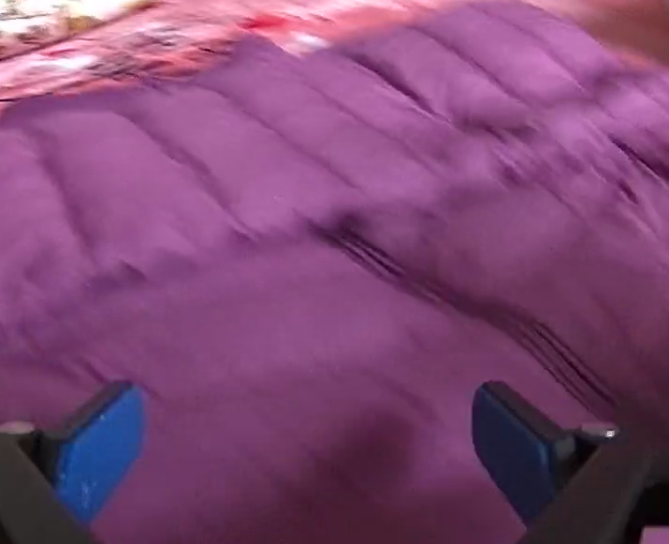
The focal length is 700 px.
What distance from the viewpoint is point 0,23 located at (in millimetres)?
673

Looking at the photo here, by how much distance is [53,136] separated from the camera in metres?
0.351

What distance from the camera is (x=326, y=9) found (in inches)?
28.37

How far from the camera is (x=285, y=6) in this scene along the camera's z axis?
0.754 metres

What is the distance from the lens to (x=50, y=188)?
0.317m

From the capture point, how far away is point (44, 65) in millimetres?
660
